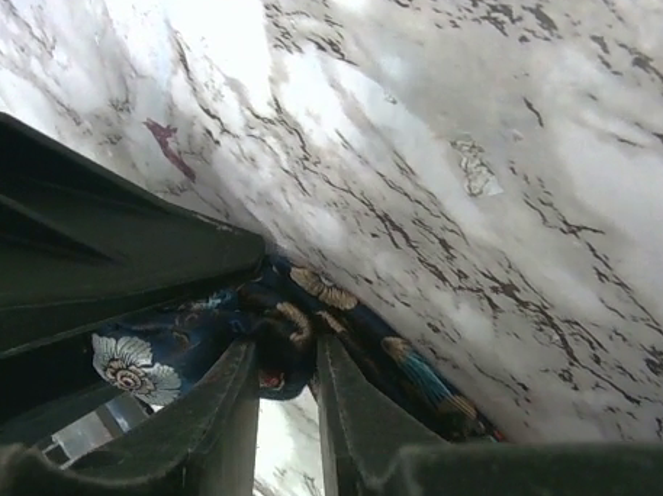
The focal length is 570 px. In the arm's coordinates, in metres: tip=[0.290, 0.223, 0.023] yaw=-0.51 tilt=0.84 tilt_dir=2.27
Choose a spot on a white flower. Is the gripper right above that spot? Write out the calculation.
White flower: at (122, 361)
Spot straight below the gripper: (288, 346)
Error right in the picture ≈ -0.022 m
Error up in the picture ≈ 0.003 m
Picture right, in the arm's axes = (cos(yaw), sin(yaw)) = (cos(-0.51), sin(-0.51)) = (0.873, -0.488)
Picture up, in the arm's axes = (-sin(yaw), cos(yaw)) = (0.488, 0.873)
Move = error right · picture right + error up · picture up = -0.022 · (0.873, -0.488) + 0.003 · (0.488, 0.873) = (-0.018, 0.013) m
Goal = tip + move = (0.290, 0.223) + (-0.018, 0.013) = (0.272, 0.236) m
Distance to move = √((-0.018)² + 0.013²) = 0.022 m
Lined up (within 0.02 m)? 0.022 ≥ 0.02, so no
